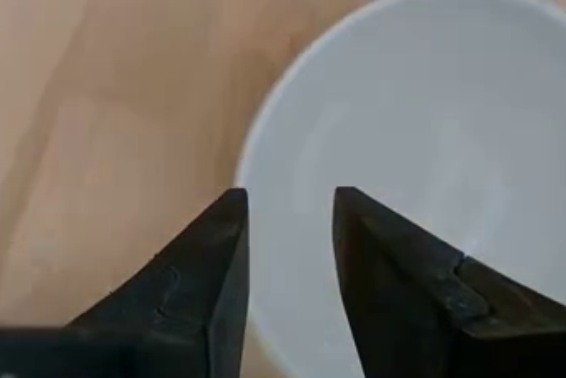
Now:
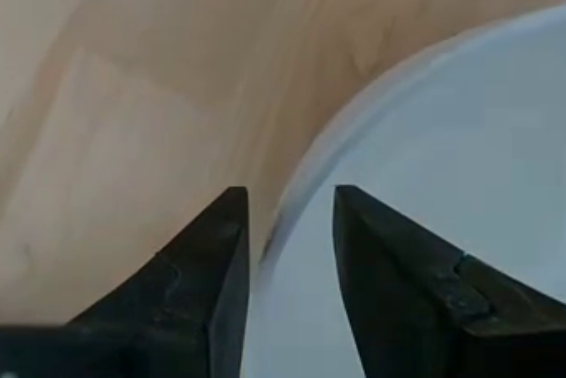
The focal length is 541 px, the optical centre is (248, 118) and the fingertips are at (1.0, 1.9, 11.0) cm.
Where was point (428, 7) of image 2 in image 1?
[314, 20]
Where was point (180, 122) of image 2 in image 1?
[148, 138]
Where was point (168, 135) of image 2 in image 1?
[141, 150]
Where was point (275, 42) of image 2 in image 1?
[211, 65]
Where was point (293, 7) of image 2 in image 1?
[221, 37]
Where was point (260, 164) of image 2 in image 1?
[212, 163]
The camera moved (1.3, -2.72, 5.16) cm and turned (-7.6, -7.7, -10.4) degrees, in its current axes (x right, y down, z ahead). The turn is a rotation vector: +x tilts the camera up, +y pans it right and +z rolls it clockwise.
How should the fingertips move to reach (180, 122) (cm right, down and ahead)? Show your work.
Same point in image 1: (148, 138)
Lens distortion: small
Corrected for the turn = (148, 138) rotated by (7.6, 7.7, 10.4) degrees = (226, 55)
Shift in y = 55 - 122 = -67 px
Pixels from centre = 55 - 118 = -63 px
Depth = (focal length · move down - pixels from centre · move ahead) / shift = (541 · (-2.72) - (-63) · 5.16) / (-67) = (-1471.52 - (-325.08)) / (-67) = -1146.44 / (-67) = 17.1 cm
Right of the camera = (x - centre x) · depth / focal length = (180 - 248) · 17.1 / 541 = -2.1 cm
Down from the camera = (y - centre y) · depth / focal length = (122 - 118) · 17.1 / 541 = 0.1 cm
Offset = (right, down, depth) - fingertips = (-2.1, 0.1, 17.1) - (1.0, 1.9, 11.0) = (-3.1, -1.8, 6.1) cm
Between the fingers? no
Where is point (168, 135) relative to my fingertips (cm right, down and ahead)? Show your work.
Same point in image 1: (141, 150)
Lens distortion: small
Corrected for the turn = (141, 150) rotated by (7.6, 7.7, 10.4) degrees = (217, 65)
Shift in y = 65 - 135 = -70 px
Pixels from centre = 65 - 118 = -53 px
Depth = (focal length · move down - pixels from centre · move ahead) / shift = (541 · (-2.72) - (-53) · 5.16) / (-70) = (-1471.52 - (-273.48)) / (-70) = -1198.04 / (-70) = 17.1 cm
Right of the camera = (x - centre x) · depth / focal length = (168 - 248) · 17.1 / 541 = -2.5 cm
Down from the camera = (y - centre y) · depth / focal length = (135 - 118) · 17.1 / 541 = 0.5 cm
Offset = (right, down, depth) - fingertips = (-2.5, 0.5, 17.1) - (1.0, 1.9, 11.0) = (-3.5, -1.4, 6.1) cm
Between the fingers? no
